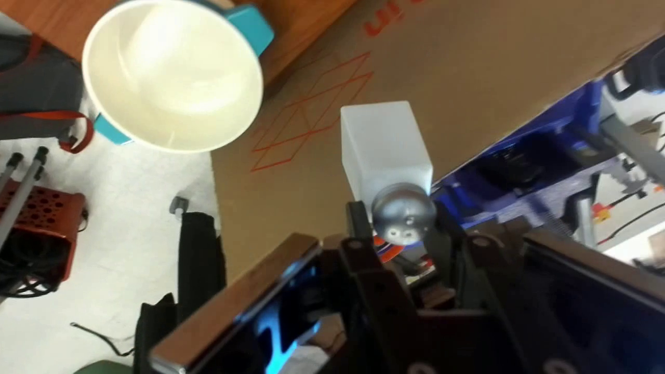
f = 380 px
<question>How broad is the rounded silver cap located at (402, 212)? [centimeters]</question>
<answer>The rounded silver cap located at (402, 212): about 2.5 cm.</answer>
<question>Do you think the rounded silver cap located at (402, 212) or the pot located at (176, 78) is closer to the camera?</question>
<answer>Pretty sure it's the rounded silver cap.</answer>
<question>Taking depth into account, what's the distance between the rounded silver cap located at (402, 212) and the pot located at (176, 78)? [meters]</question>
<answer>About 0.273 m, straight-line.</answer>
